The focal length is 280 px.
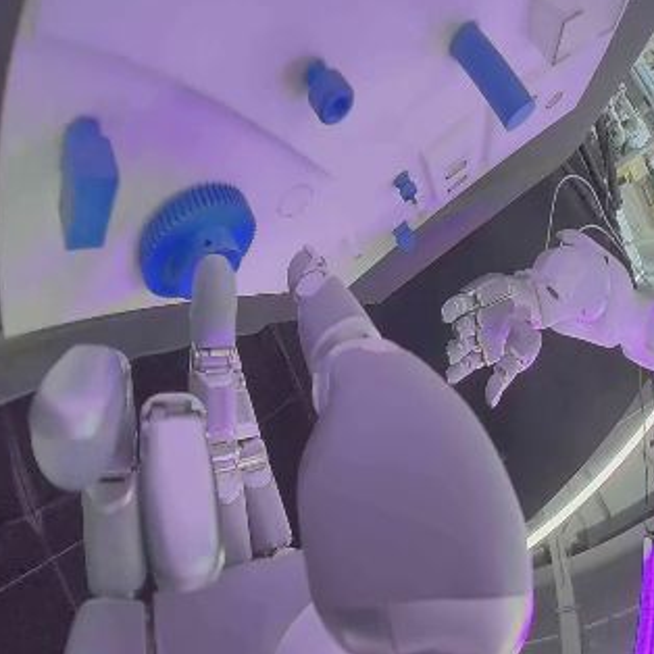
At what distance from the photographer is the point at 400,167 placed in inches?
8.15

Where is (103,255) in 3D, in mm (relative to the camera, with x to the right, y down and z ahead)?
(-98, -30, 101)

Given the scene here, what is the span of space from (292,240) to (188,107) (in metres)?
0.132

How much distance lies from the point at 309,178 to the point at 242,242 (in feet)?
0.166

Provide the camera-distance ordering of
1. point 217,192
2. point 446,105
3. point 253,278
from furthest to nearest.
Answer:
point 253,278, point 446,105, point 217,192

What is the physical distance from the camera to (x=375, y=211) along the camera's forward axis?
0.252 m

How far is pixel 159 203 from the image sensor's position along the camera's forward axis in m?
0.104

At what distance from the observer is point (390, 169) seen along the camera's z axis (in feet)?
0.662

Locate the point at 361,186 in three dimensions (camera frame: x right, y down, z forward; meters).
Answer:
(0.026, -0.082, 0.199)

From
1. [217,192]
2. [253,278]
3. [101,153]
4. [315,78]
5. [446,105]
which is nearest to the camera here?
[101,153]

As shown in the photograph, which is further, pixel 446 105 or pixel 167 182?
pixel 446 105

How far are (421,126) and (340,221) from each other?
8.9cm

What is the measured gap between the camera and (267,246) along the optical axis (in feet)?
0.641

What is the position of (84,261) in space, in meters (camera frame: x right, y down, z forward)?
(-0.103, -0.028, 0.094)

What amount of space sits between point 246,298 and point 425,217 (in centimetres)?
23.8

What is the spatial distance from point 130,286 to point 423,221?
340 mm

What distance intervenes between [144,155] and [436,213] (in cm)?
35.1

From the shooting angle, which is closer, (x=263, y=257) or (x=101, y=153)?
(x=101, y=153)

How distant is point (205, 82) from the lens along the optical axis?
69 mm

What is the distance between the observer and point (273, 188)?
147 millimetres

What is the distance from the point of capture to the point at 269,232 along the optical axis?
18.2 centimetres

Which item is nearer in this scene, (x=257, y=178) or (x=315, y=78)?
(x=315, y=78)

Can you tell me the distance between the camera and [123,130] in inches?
2.73
